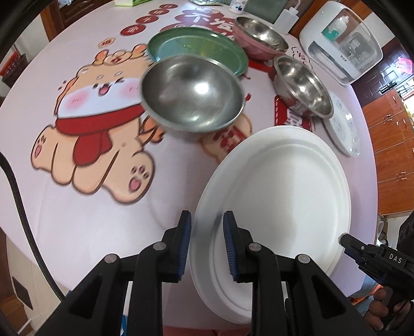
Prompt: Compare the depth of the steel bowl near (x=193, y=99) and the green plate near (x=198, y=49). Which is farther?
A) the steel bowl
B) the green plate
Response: B

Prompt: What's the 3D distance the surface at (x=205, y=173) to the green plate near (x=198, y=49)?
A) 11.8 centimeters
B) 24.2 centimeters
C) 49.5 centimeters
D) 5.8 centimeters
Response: B

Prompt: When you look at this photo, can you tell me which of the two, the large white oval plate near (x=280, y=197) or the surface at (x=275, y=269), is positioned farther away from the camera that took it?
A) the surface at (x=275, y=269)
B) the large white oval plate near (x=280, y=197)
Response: B

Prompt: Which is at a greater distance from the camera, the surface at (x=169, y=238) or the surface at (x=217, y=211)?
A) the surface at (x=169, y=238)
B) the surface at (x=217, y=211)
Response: B

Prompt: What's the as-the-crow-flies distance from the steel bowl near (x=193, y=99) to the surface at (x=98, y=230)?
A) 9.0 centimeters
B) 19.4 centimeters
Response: B

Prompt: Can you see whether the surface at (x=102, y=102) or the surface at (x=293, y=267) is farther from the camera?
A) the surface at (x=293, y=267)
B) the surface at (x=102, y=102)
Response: B

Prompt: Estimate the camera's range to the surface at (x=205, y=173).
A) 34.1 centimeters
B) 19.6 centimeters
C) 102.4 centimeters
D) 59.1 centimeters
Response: B

